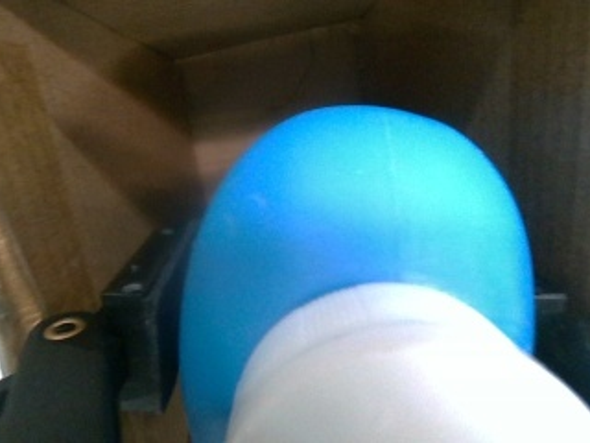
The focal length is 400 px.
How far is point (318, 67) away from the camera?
0.206 metres

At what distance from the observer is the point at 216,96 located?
8.17 inches

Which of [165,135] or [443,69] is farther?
[165,135]

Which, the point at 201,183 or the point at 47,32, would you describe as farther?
the point at 201,183

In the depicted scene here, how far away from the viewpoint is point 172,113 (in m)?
0.175

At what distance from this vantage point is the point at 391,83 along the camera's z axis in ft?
0.544

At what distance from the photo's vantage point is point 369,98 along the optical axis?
0.651 ft

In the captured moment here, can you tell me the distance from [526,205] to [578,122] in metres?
0.023

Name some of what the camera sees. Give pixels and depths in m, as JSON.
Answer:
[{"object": "open cardboard box", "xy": [94, 139], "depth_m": 0.098}]

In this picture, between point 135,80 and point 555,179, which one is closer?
point 555,179

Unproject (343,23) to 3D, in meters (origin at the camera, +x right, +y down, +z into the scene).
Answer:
(0.024, -0.099, 0.200)

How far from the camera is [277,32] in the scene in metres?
0.191

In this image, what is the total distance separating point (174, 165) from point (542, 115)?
0.132 m

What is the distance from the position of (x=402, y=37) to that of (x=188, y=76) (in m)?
0.112

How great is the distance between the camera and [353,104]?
0.693ft

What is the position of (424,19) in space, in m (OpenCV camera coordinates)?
(0.037, -0.057, 0.115)

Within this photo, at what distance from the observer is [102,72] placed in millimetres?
107

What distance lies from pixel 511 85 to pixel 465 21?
0.025m
